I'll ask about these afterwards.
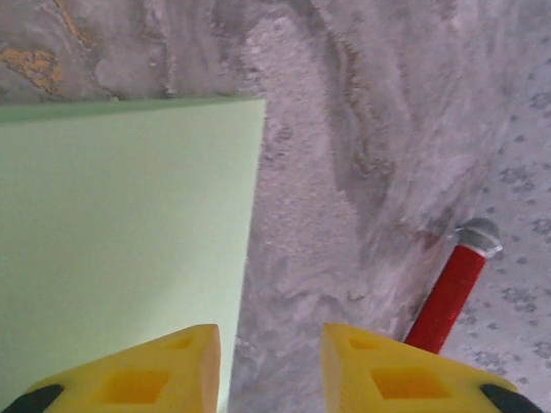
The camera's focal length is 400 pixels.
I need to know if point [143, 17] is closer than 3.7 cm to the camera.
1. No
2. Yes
1
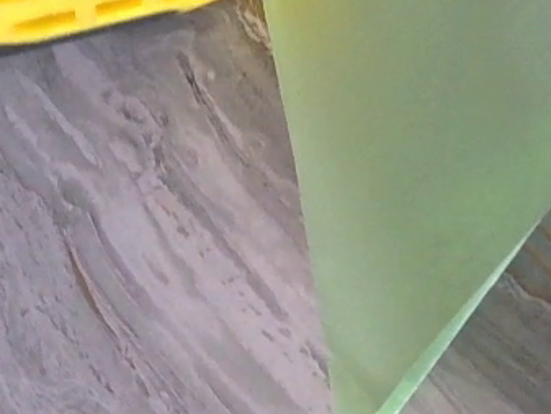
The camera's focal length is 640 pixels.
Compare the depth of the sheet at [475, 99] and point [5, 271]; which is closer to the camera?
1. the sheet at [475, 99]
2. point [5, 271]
1
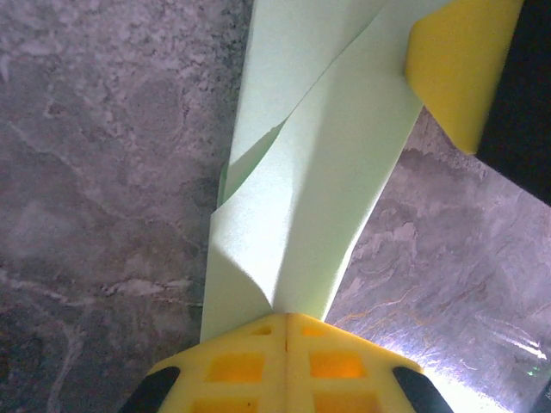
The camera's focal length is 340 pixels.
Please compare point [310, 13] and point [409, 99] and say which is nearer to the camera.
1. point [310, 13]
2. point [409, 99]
1
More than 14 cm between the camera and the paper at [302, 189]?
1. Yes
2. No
2
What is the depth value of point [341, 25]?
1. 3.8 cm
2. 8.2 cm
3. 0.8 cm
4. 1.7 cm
2
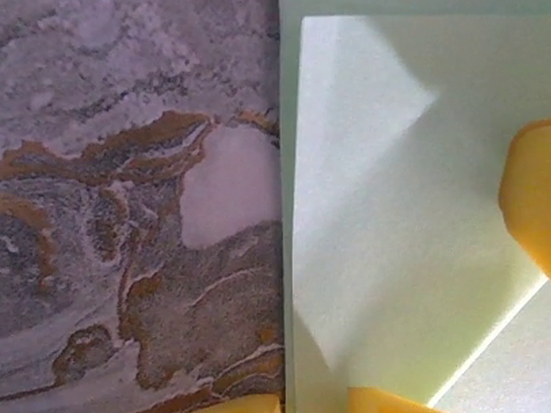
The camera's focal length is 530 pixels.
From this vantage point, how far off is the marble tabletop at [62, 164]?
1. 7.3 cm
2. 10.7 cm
1
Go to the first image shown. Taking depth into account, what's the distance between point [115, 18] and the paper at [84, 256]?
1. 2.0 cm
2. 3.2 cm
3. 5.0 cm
3
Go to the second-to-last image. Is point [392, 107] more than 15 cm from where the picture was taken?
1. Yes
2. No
2
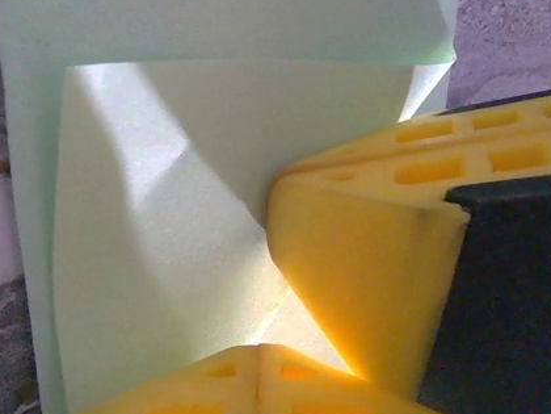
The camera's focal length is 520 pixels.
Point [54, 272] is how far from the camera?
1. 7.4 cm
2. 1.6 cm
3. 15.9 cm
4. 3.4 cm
1
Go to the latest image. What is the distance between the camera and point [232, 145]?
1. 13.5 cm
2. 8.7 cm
2
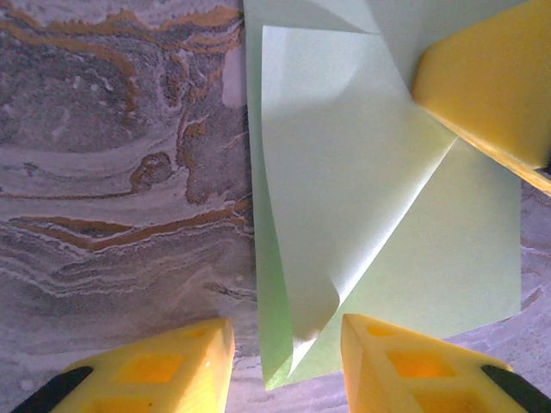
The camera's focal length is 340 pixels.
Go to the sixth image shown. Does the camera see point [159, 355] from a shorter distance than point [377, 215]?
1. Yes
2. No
1
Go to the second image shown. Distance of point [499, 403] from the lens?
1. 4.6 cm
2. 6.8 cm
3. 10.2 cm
3
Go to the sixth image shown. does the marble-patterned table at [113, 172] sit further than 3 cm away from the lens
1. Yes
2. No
1
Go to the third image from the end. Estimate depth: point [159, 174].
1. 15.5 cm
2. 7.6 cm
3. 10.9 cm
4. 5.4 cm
2
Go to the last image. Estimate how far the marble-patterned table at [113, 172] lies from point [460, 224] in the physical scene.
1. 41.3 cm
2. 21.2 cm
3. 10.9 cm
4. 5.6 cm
3
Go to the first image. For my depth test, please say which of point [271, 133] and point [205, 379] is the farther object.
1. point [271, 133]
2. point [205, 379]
1
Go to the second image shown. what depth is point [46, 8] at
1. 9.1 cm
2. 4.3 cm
1
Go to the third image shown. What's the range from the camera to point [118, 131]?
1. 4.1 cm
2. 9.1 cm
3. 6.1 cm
3
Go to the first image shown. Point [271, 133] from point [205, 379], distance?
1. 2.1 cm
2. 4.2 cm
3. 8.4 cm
3
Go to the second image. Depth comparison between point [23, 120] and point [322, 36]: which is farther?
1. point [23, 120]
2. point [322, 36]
1
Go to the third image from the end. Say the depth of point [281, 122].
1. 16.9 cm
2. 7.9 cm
2
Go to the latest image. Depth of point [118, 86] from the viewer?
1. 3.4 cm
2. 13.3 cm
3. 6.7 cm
3
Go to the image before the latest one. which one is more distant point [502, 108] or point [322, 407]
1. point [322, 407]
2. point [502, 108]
2
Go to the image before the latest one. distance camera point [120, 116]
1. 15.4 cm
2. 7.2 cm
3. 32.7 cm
2
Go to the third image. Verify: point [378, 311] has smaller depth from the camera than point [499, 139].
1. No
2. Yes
1
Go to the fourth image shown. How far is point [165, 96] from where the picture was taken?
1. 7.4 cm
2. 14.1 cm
1
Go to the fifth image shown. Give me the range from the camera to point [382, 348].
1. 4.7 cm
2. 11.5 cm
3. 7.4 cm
3
